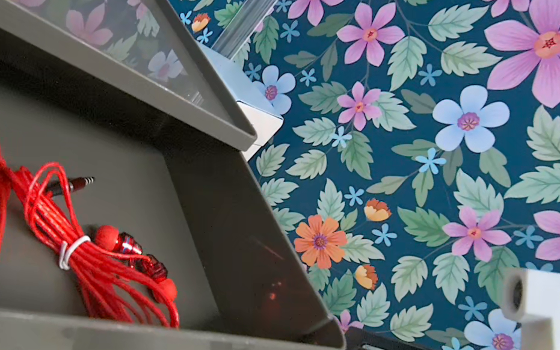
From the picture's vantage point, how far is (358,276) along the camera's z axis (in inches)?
29.37

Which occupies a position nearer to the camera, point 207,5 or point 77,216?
point 77,216

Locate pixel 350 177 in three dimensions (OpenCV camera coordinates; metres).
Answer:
(0.111, 0.006, 0.753)

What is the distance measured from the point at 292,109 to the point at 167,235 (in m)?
0.591

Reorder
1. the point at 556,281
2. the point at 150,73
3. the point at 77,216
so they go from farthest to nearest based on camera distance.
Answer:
the point at 556,281
the point at 150,73
the point at 77,216

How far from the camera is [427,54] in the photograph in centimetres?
71.6

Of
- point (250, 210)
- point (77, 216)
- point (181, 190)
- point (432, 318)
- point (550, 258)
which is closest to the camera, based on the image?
point (77, 216)

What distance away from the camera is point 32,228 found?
0.144m

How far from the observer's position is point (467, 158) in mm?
699

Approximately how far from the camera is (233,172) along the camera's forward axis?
232mm

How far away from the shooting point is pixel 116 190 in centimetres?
20.8

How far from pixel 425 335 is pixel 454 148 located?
281mm

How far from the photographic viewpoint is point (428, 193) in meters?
0.715

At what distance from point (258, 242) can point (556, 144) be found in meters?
0.590

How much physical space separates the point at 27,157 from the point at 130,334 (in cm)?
12.5

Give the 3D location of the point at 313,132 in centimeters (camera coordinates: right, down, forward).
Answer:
(5.0, -7.0, 77.3)

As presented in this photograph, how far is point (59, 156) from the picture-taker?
188 mm

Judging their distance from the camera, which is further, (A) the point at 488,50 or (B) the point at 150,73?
(A) the point at 488,50

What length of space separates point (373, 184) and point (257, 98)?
244 mm

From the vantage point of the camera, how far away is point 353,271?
2.458 feet

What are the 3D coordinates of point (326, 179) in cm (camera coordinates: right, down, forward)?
(7.2, 1.0, 76.6)

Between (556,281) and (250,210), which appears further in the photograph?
(556,281)
